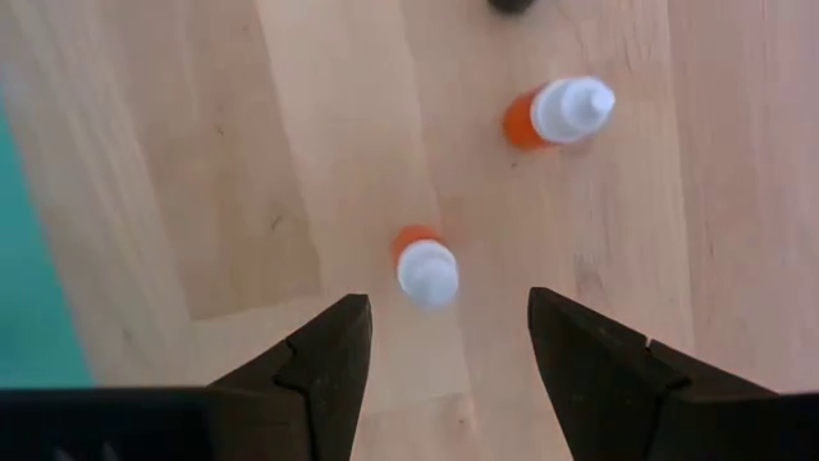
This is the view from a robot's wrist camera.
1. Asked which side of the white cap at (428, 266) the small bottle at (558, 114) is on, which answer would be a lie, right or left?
left
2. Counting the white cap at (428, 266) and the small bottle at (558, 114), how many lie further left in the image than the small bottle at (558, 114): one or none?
one
